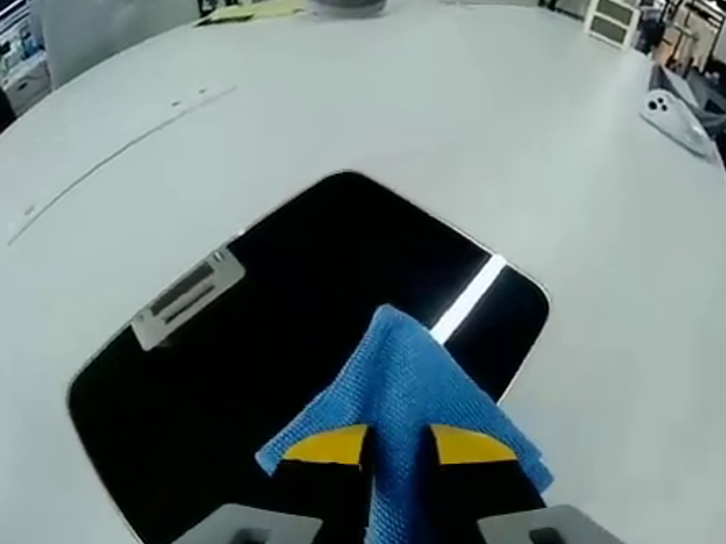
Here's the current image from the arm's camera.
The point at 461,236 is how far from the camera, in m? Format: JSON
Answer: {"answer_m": 0.195}
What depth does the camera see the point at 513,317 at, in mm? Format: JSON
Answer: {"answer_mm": 164}
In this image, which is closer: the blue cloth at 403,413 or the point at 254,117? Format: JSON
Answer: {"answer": "blue cloth at 403,413"}
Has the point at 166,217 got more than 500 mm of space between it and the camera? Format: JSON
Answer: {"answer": false}
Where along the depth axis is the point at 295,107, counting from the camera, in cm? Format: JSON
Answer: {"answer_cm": 29.8}
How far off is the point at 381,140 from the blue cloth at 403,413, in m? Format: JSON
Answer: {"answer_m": 0.214}
